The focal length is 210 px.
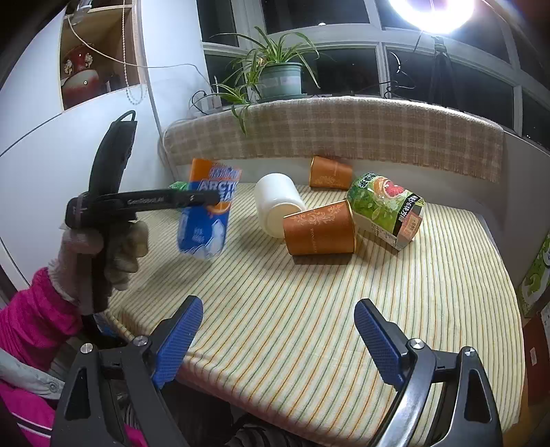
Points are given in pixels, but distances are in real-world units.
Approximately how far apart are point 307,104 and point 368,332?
42.7 cm

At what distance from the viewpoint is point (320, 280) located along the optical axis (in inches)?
9.65

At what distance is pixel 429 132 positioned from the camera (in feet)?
0.954

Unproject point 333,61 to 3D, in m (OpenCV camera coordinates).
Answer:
(0.308, -0.957, 0.807)

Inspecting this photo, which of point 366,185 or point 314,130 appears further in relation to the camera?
point 314,130

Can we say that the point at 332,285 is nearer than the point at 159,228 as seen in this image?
Yes

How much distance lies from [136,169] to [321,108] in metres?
0.561

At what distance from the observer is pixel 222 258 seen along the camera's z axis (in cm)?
30.4

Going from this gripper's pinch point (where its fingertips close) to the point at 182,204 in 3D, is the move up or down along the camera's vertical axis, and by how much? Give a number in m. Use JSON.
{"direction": "up", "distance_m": 0.070}

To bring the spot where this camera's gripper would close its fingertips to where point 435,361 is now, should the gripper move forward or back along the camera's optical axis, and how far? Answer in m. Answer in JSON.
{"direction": "back", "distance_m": 0.078}

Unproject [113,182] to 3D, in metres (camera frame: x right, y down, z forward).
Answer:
(-0.155, -0.054, 0.151)

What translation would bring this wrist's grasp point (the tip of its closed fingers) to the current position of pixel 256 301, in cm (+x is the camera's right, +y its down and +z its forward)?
(-2.4, 3.5, 10.5)

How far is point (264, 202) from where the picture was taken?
11.46 inches

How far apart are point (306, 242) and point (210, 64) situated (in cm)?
94.8

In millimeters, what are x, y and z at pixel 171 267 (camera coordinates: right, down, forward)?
(-165, 45, 302)

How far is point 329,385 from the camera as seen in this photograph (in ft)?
0.477

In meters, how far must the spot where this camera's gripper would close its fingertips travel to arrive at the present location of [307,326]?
0.092

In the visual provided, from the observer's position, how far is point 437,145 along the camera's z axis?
0.972ft

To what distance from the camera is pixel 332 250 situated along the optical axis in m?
0.254

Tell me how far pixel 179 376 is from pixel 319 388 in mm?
157

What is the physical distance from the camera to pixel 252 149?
48.9 centimetres

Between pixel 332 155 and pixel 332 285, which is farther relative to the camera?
pixel 332 155

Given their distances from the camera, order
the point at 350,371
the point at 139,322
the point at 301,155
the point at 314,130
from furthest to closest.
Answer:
the point at 301,155, the point at 314,130, the point at 139,322, the point at 350,371

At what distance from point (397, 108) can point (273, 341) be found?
1.412 ft

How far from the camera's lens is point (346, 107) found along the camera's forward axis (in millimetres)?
341

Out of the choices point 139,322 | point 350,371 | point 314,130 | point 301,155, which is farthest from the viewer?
point 301,155

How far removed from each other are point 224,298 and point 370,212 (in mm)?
213
